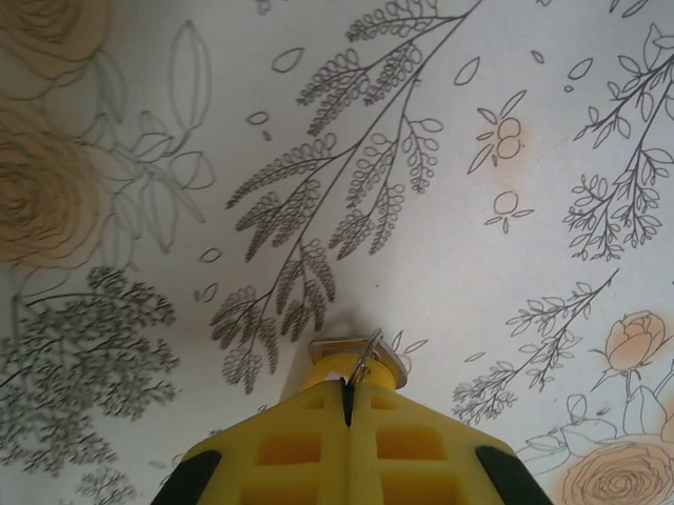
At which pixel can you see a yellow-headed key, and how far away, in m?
[339,364], 0.105 m

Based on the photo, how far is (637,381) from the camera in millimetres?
117

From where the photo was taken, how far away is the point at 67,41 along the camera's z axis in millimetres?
81

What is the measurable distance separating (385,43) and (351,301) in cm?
5.9

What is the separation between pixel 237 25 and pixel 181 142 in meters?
0.027

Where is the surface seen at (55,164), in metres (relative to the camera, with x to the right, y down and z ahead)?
(-0.063, -0.020, 0.090)

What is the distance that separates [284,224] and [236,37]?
40mm

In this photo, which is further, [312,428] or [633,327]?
[633,327]

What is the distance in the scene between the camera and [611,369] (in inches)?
4.54

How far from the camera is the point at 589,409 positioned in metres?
0.121

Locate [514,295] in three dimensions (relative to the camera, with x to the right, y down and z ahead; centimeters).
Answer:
(4.5, 1.1, 10.5)

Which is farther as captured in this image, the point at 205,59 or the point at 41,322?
the point at 41,322

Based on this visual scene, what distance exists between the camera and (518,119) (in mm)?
88

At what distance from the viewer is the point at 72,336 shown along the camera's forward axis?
10.8 centimetres

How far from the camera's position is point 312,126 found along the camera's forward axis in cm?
8.8

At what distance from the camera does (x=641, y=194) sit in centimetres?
9.5
